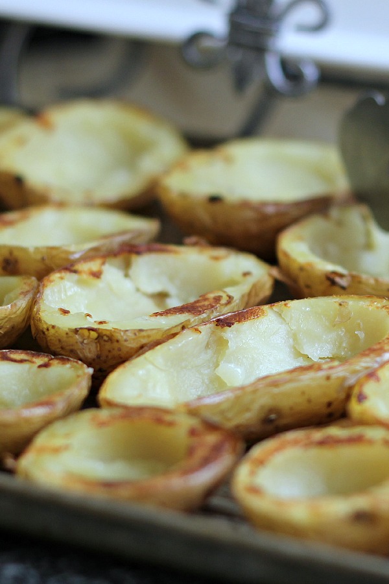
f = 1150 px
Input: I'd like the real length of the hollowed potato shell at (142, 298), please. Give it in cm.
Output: Approximately 8.3 cm.
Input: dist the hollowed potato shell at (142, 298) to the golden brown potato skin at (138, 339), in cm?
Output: Approximately 4.6 cm.
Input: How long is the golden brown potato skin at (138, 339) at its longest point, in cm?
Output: Approximately 7.7 cm.
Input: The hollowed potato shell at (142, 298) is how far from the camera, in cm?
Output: Approximately 40.2 cm.
